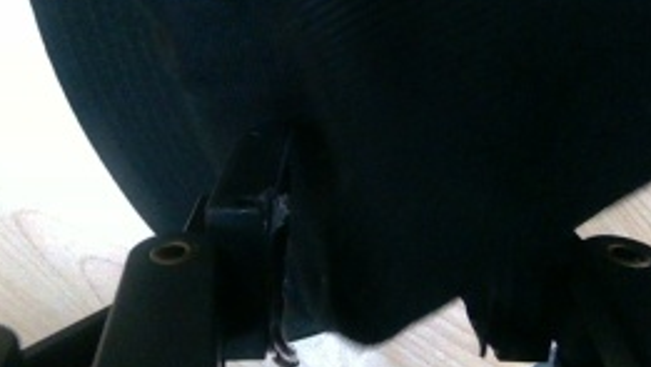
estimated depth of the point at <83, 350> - 7.1 centimeters.
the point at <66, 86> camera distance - 18.4 centimeters.
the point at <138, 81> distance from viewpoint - 18.3 centimeters.
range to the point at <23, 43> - 18.1 centimeters.
